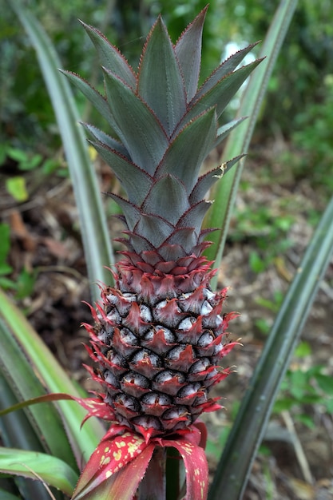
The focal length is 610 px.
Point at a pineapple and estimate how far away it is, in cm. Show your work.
Position in the image: (163, 232)
Edge pixels: (153, 436), (160, 17)
Span in the image = √((160 - 153)² + (436 - 17)²) = 419 px
True span ≈ 26.1 cm
Depth = focal length × true span / span in the image = 610 × 26.1 / 419 = 38.0 cm
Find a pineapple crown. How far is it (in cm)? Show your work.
Position in the image: (164, 136)
Edge pixels: (161, 18), (164, 260)
Span in the image = √((164 - 161)² + (260 - 18)²) = 242 px
True span ≈ 15.1 cm
Depth = focal length × true span / span in the image = 610 × 15.1 / 242 = 38.1 cm
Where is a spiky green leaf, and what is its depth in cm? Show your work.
Position in the image: (161, 78)
Edge pixels: (158, 17), (169, 134)
Span in the image = √((169 - 158)² + (134 - 17)²) = 118 px
True span ≈ 7.2 cm
Depth = focal length × true span / span in the image = 610 × 7.2 / 118 = 37.2 cm
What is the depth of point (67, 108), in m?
0.568
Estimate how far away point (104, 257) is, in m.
0.509
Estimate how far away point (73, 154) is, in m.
0.544
